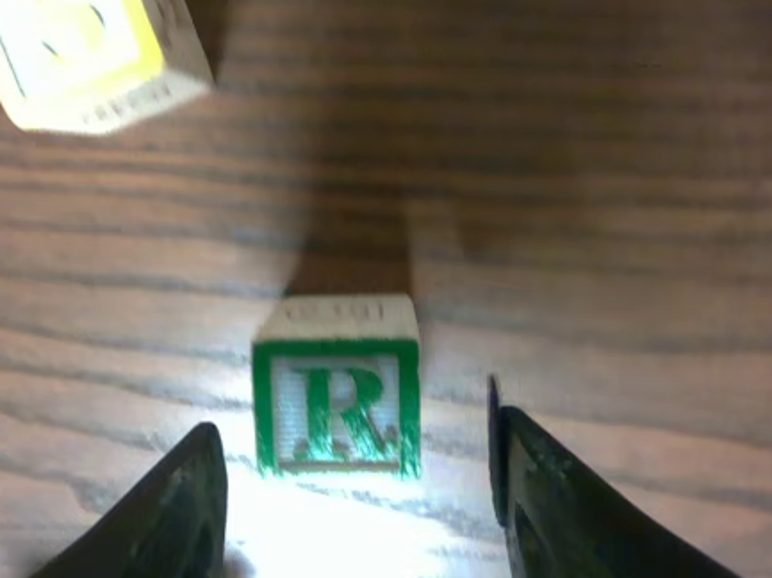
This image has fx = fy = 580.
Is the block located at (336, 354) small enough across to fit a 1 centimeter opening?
No.
